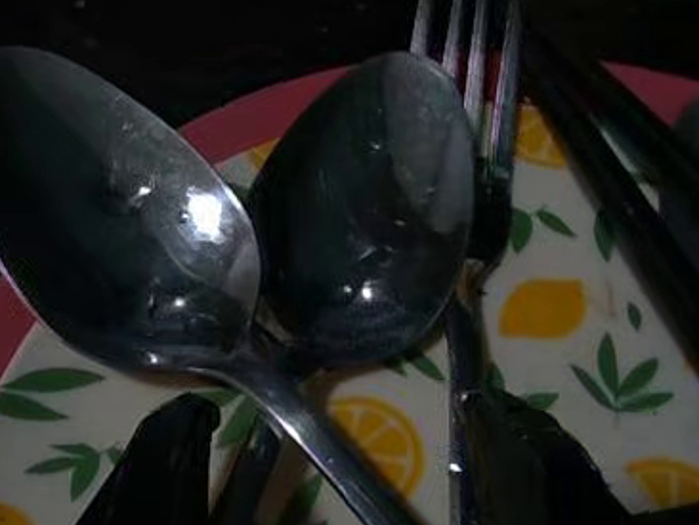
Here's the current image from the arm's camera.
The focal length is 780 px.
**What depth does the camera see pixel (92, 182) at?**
12.2 centimetres

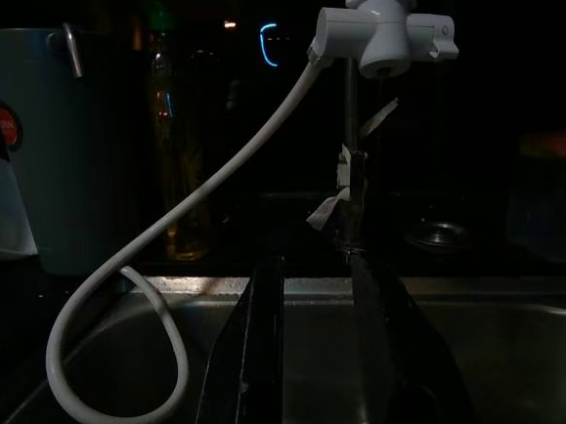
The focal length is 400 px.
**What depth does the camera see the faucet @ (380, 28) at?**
25.9 centimetres

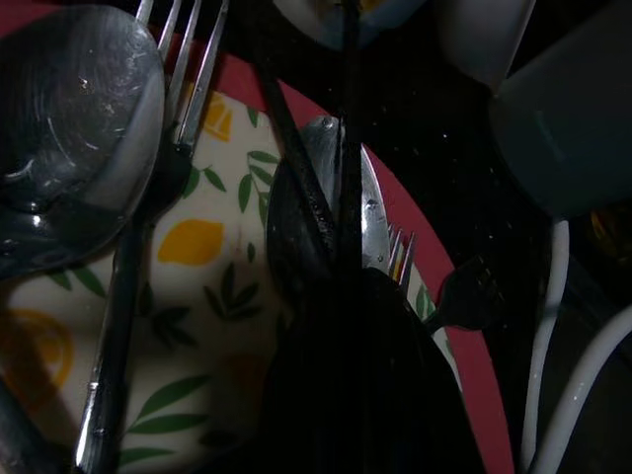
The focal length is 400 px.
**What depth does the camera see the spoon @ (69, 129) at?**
9.2 centimetres

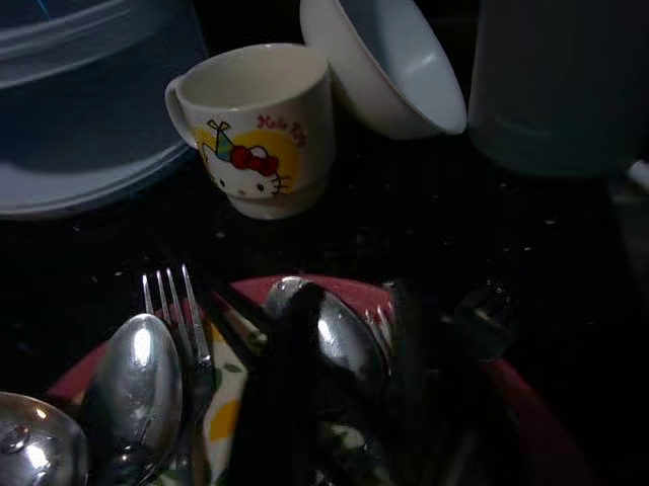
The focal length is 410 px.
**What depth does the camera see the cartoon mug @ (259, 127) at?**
21.1 centimetres

